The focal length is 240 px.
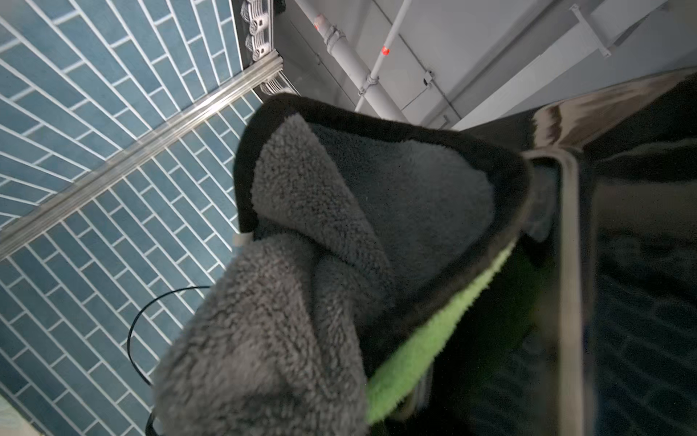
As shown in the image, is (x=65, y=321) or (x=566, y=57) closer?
(x=65, y=321)

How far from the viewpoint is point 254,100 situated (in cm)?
71.7

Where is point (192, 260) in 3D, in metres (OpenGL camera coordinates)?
(-0.386, -0.075, -0.632)

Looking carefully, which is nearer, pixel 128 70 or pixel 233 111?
pixel 128 70

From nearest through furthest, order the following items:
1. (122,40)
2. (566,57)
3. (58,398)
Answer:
(122,40), (58,398), (566,57)

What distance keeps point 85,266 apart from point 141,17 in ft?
1.703

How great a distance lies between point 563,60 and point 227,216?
1.720 m

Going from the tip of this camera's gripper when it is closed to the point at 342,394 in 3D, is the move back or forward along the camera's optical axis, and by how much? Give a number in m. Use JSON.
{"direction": "back", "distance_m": 0.040}

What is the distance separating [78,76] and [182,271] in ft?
1.329

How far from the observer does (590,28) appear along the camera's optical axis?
3.585ft

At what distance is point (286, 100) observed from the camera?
0.254ft

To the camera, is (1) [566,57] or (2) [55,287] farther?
(1) [566,57]

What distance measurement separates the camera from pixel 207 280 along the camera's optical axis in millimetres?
636

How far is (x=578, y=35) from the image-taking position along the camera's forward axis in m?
1.132

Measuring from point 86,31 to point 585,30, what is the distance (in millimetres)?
1758

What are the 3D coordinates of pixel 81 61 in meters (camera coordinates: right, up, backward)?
(-0.432, 0.263, -0.404)

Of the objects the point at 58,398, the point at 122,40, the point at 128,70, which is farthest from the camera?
the point at 58,398

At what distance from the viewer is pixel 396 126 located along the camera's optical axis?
0.080m

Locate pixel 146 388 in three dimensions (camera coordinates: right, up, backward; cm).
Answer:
(-46.7, -35.6, -58.1)

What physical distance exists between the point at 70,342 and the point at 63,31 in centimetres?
58.4

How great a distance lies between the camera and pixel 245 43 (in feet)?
2.019

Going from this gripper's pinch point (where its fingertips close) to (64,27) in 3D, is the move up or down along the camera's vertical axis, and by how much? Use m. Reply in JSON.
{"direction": "up", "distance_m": 0.329}

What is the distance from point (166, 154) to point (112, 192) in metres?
0.148

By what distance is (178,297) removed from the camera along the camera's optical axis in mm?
620

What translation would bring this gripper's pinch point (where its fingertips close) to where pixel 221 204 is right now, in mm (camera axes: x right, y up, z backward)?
(-327, 113, -566)

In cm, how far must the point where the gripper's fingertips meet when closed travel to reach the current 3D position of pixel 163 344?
70.4

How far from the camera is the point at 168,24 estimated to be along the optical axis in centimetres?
45.6
